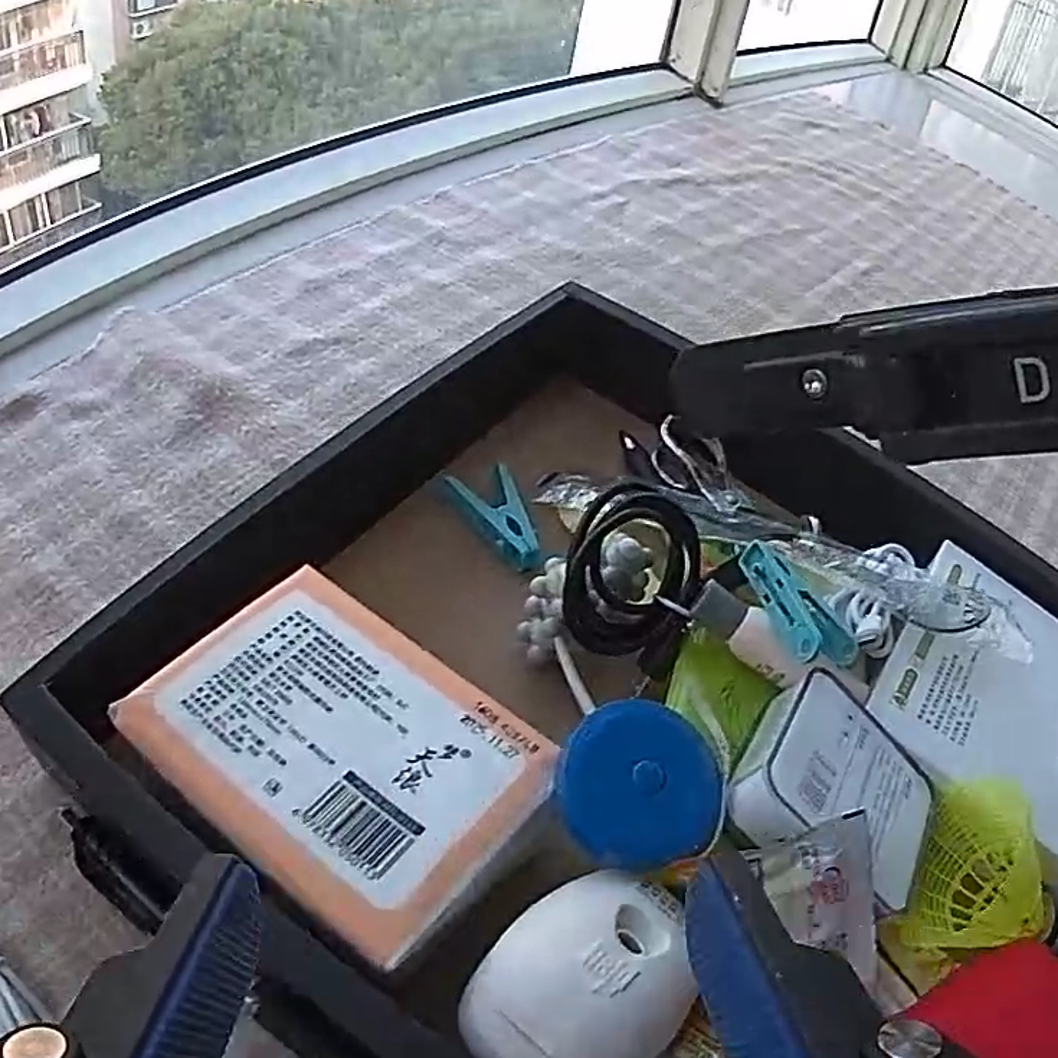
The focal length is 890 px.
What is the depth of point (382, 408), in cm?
33.3
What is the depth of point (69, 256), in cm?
43.1
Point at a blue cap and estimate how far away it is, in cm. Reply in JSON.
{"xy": [638, 780], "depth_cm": 24.0}
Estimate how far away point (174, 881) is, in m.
0.22
